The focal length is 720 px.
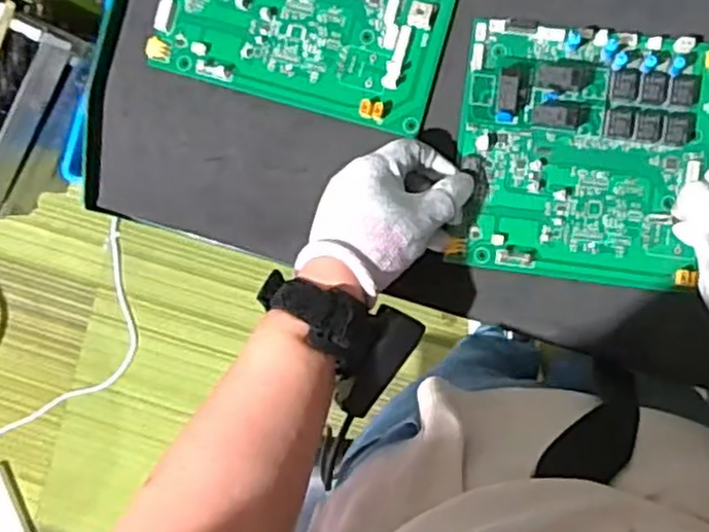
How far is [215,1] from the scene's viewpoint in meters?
0.524

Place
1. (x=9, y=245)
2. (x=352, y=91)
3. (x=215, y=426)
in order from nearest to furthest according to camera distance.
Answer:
(x=215, y=426) < (x=352, y=91) < (x=9, y=245)

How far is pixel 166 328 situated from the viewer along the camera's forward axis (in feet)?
4.950

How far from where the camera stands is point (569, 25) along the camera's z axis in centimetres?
48.3

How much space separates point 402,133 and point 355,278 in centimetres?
13.6

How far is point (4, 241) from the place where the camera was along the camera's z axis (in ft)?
4.887

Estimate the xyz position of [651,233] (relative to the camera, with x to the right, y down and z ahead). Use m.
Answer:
(0.206, -0.023, 0.476)

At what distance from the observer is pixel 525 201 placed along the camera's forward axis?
1.613 feet

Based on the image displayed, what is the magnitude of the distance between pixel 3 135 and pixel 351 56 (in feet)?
2.599

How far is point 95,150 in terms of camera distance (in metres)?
0.542

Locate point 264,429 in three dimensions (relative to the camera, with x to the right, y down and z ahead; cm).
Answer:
(-4.4, 8.4, 38.7)

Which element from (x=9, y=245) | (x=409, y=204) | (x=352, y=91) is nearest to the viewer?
(x=409, y=204)

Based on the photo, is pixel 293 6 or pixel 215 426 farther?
pixel 293 6

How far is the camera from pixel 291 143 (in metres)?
0.528

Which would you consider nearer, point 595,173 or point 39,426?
point 595,173

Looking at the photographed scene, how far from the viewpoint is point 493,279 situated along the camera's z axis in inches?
19.65

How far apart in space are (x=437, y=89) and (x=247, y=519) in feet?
0.992

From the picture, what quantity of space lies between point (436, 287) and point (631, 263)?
5.33 inches

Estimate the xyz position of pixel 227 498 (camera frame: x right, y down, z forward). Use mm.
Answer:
(-59, 114, 372)

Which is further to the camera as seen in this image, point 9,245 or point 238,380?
point 9,245

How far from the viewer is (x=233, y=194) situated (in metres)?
0.530

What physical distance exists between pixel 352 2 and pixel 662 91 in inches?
8.78

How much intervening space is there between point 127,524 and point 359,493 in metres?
0.135
